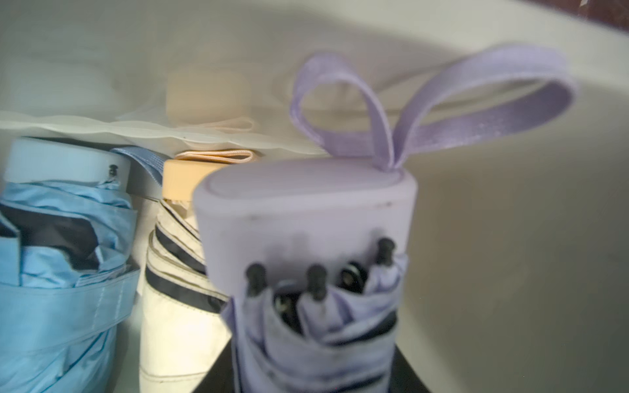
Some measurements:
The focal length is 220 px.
how far between the surface at (x=394, y=366) and the surface at (x=177, y=355)
(Unit: cm)
12.4

Could you estimate how far the surface at (x=127, y=224) is from the camera, in cm?
13.5

Need depth of the surface at (x=394, y=366) from the camera. (Unit: cm)
6.2

Let me know the depth of the surface at (x=190, y=286). (Unit: cm)
12.6

